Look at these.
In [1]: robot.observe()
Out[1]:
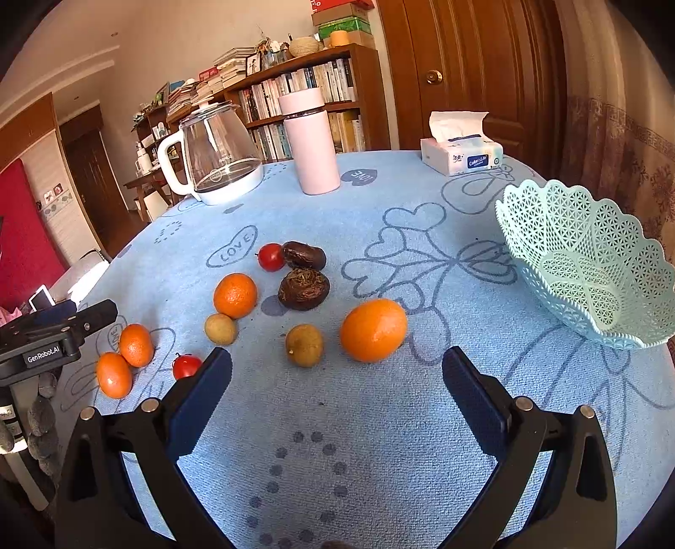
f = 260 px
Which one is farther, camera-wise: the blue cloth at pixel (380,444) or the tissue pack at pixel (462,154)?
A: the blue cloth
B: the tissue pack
B: the tissue pack
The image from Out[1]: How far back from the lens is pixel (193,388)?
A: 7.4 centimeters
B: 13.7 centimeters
A: 7.4 centimeters
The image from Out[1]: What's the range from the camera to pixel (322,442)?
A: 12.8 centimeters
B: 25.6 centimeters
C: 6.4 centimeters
A: 12.8 centimeters
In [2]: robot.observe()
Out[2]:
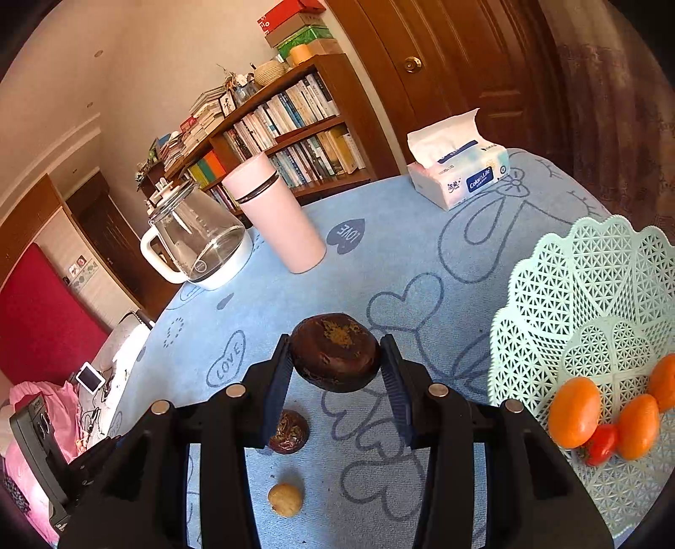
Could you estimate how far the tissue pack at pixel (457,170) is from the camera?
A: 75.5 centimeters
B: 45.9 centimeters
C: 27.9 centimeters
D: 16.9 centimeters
C: 27.9 centimeters
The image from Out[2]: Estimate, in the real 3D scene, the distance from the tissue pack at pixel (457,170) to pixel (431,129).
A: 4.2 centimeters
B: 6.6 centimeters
B: 6.6 centimeters
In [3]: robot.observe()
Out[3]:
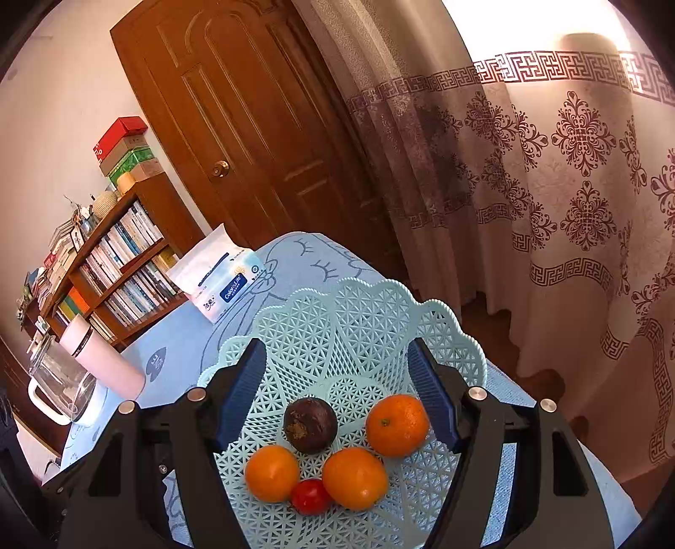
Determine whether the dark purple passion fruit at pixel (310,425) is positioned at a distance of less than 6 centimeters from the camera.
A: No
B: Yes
A: No
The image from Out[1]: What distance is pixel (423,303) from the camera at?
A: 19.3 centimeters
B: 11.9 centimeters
A: 19.3 centimeters
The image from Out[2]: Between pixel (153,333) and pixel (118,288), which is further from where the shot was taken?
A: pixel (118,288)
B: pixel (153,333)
A: pixel (118,288)
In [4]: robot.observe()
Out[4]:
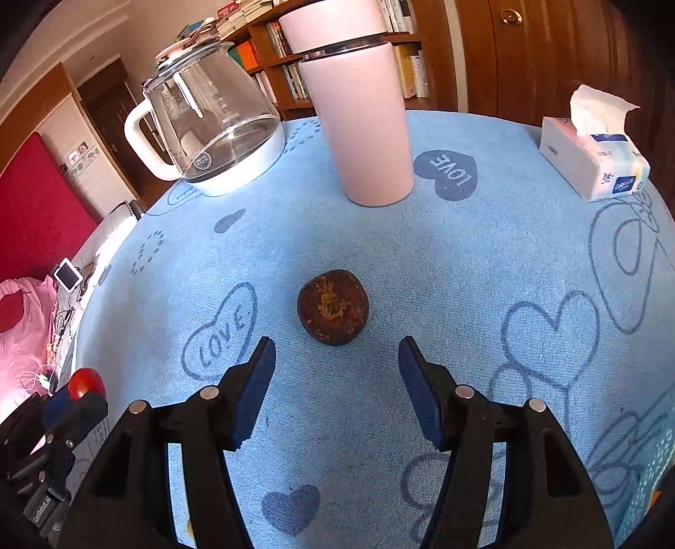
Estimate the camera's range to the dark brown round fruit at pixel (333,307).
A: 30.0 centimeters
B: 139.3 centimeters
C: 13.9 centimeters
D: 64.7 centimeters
C: 13.9 centimeters
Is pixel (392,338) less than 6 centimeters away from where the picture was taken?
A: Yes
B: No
B: No
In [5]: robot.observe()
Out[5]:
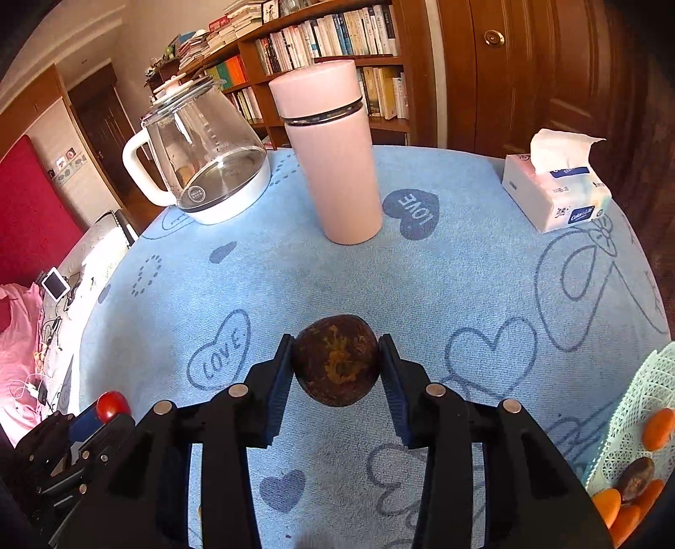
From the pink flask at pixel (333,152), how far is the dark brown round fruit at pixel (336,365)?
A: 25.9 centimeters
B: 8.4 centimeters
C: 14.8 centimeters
C: 14.8 centimeters
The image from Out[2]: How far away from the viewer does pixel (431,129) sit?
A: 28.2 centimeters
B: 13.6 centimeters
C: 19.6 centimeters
A: 28.2 centimeters
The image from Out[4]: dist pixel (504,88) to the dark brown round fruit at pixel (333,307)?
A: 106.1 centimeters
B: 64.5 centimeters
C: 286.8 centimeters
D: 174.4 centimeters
A: 106.1 centimeters
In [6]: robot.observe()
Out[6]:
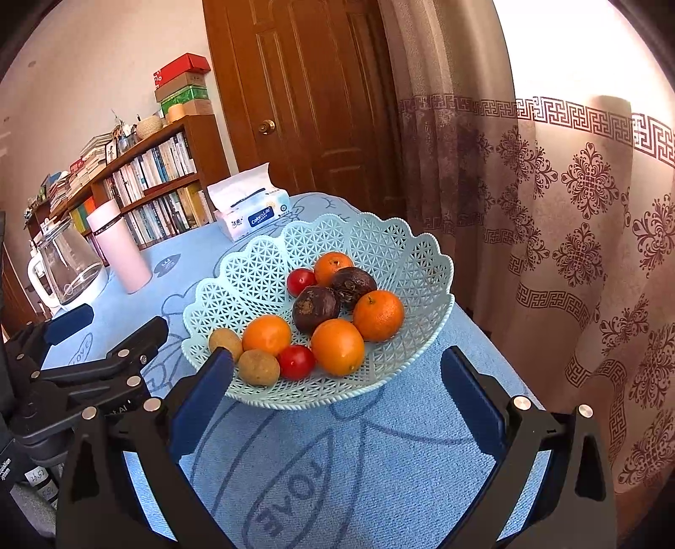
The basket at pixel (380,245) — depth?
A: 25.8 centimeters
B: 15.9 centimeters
A: 25.8 centimeters
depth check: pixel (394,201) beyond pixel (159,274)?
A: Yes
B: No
A: Yes
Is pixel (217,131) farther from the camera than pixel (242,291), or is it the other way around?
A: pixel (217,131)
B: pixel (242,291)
A: pixel (217,131)
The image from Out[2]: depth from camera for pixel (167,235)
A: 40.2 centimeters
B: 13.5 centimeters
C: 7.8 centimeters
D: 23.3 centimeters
A: 40.2 centimeters
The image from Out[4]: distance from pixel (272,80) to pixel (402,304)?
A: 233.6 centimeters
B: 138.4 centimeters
B: 138.4 centimeters
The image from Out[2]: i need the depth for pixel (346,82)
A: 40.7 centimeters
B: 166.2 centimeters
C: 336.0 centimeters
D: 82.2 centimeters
D: 82.2 centimeters
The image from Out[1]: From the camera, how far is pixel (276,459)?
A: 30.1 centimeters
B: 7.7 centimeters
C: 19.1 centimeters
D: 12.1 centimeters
D: 12.1 centimeters
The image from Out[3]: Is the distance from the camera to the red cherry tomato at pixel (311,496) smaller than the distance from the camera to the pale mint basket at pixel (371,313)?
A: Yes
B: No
A: Yes
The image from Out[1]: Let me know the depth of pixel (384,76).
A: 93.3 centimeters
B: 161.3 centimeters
A: 93.3 centimeters
